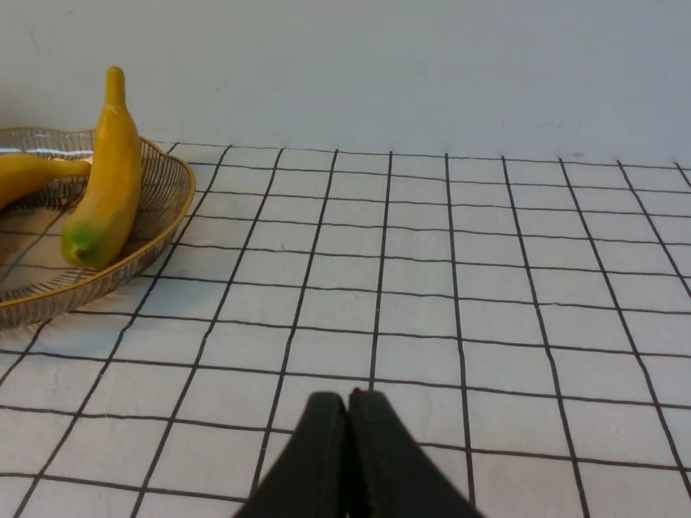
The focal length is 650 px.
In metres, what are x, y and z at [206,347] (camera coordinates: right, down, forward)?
(-0.077, 0.049, 0.359)

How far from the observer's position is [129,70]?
21.65 inches

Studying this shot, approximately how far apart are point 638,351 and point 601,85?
252 millimetres

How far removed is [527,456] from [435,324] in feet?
0.328

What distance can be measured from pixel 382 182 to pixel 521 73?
0.139m

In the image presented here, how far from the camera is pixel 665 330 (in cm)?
38.3

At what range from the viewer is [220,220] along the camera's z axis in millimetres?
473

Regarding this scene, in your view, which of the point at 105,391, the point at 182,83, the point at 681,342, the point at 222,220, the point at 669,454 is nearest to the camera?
the point at 669,454

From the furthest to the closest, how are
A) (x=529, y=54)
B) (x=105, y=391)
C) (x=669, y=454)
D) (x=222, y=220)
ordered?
(x=529, y=54)
(x=222, y=220)
(x=105, y=391)
(x=669, y=454)

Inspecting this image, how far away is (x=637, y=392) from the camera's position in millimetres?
341

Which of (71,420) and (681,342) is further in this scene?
(681,342)

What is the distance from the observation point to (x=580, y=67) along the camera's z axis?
1.708 feet

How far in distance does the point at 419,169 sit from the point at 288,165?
0.110 meters

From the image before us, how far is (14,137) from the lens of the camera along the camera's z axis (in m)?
0.506

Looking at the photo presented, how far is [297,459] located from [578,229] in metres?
0.427

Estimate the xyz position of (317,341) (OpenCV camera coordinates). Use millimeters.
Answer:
(-16, 47, 367)

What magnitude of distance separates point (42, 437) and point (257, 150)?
1.087 feet

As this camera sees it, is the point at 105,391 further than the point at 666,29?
No

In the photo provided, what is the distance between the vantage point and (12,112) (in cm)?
58.4

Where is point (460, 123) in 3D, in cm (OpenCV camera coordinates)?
(9.7, -11.4, 55.7)

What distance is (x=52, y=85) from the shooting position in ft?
1.853

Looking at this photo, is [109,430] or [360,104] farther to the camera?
[360,104]

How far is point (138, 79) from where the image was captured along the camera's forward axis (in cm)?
55.5
